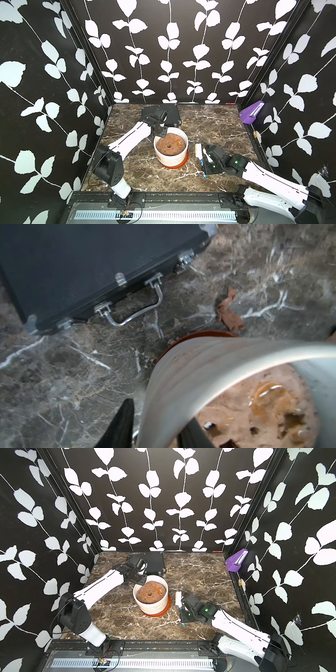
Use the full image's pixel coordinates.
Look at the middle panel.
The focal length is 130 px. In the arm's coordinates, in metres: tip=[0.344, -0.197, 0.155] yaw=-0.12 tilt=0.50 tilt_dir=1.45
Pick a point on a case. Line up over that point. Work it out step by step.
Case: at (64, 272)
Where the gripper would land: (153, 364)
Gap right in the image ≈ -0.123 m
Gap up in the image ≈ 0.131 m
Image right, in the arm's axes = (cos(yaw), sin(yaw)) = (cos(-0.12), sin(-0.12)) = (0.993, -0.120)
Image up, in the arm's axes = (-sin(yaw), cos(yaw)) = (0.120, 0.993)
Move = gap right · image right + gap up · image up = -0.123 · (0.993, -0.120) + 0.131 · (0.120, 0.993) = (-0.106, 0.145) m
New position = tip + move = (0.344, -0.197) + (-0.106, 0.145) = (0.238, -0.052) m
Length of the move = √((-0.106)² + 0.145²) = 0.180 m
Lined up before the move (within 0.02 m)? 0.180 ≥ 0.02, so no
